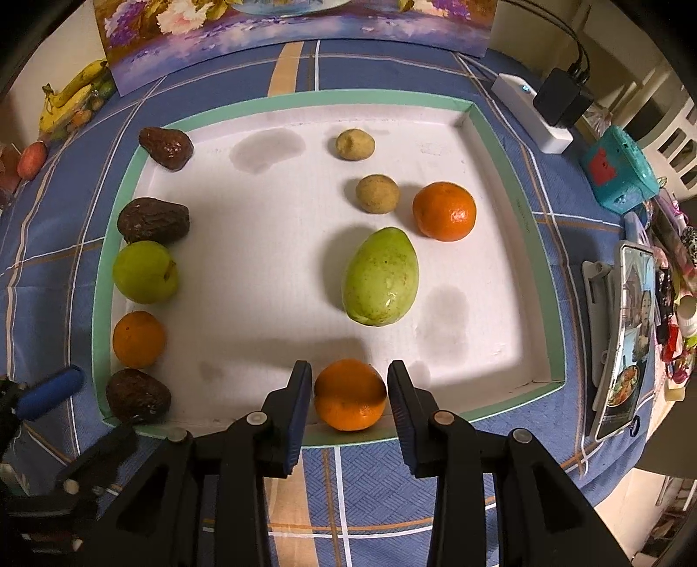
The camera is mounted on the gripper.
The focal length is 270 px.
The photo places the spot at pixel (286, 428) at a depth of 7.6 cm.
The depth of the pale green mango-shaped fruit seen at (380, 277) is 11.9 cm.
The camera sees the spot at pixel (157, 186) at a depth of 16.8 cm.
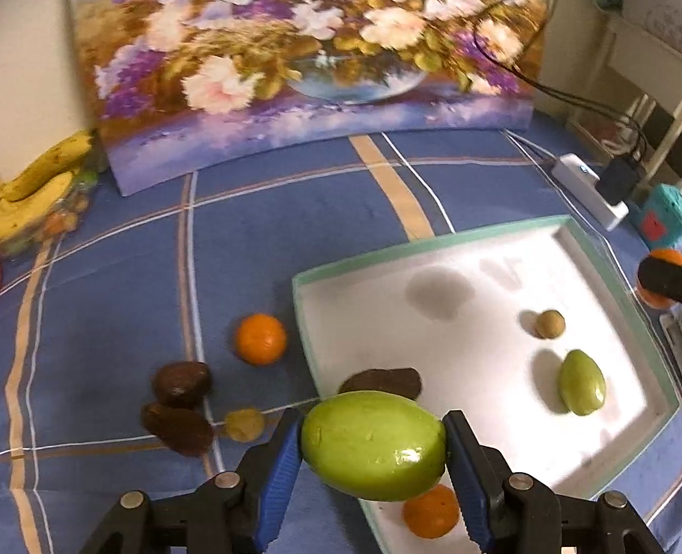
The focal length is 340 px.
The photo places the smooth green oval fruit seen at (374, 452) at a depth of 8.9 cm.
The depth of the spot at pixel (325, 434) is 9.6 cm.
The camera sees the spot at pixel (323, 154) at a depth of 37.3 cm.
